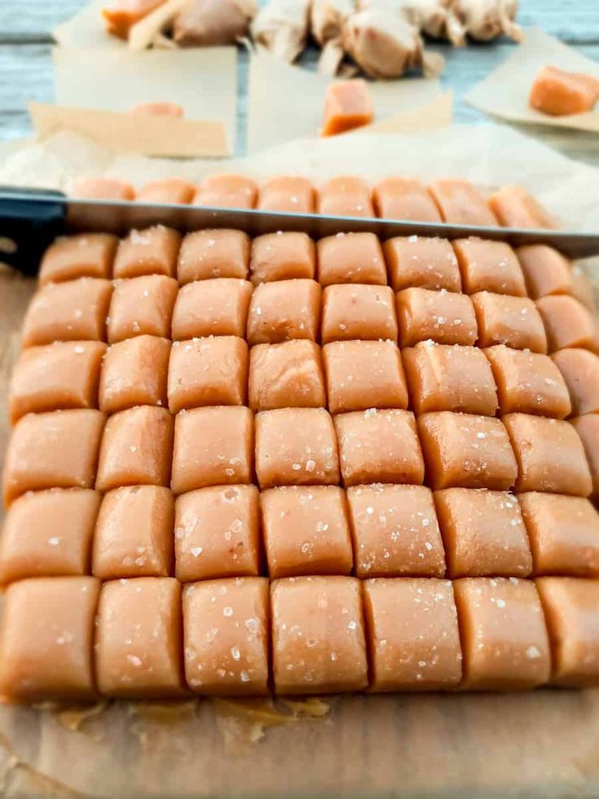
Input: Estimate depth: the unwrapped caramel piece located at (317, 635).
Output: Approximately 31.4 centimetres.
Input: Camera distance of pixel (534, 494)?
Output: Approximately 33.7 centimetres.
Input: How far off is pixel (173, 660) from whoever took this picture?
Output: Approximately 31.3 centimetres.
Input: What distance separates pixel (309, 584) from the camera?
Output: Approximately 32.0 centimetres.
